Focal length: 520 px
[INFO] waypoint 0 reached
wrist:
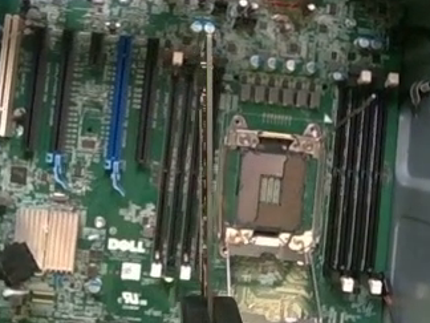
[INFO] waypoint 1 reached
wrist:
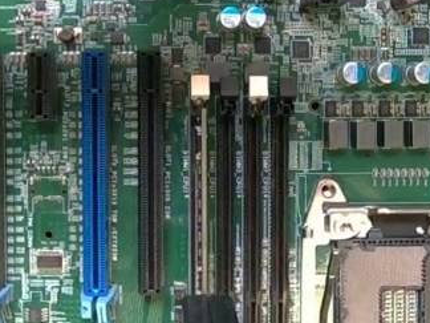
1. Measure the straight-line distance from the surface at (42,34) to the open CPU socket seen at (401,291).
16.9 centimetres.
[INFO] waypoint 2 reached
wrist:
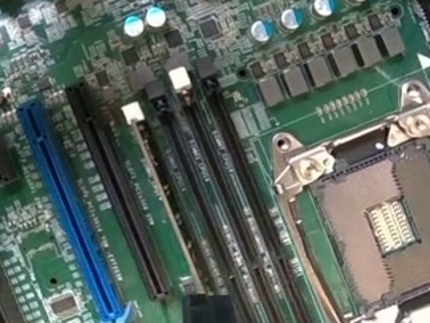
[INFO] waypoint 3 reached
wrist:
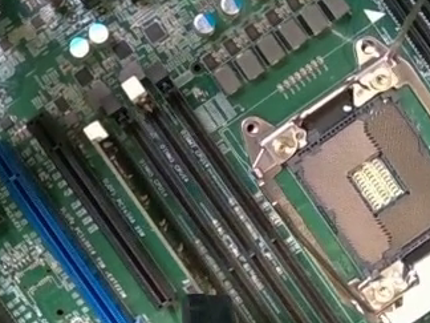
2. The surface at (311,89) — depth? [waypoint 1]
20.2 centimetres.
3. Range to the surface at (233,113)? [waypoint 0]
38.6 centimetres.
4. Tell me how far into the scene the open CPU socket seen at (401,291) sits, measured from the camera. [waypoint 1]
21.1 centimetres.
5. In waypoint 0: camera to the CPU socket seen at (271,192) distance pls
39.1 centimetres.
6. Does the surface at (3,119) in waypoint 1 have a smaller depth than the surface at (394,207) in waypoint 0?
Yes.
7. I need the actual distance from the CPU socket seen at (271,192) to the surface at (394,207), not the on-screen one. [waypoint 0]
9.1 centimetres.
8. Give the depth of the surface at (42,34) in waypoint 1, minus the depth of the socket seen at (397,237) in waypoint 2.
-2.9 centimetres.
